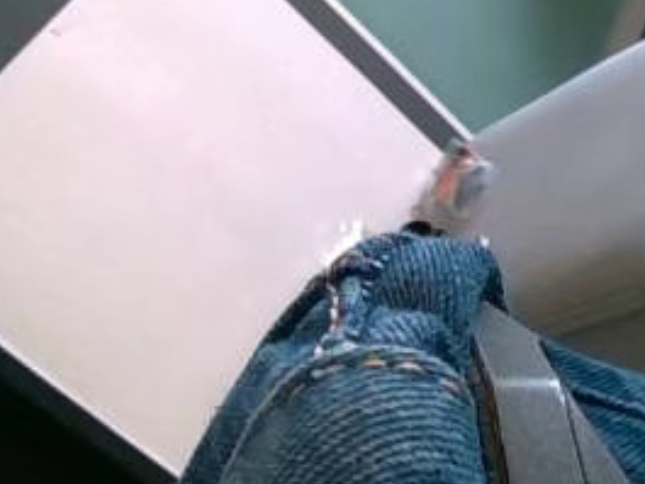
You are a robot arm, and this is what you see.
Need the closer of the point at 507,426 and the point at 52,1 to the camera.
the point at 507,426
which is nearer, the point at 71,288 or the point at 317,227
the point at 71,288
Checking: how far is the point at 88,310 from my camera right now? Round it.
126 centimetres
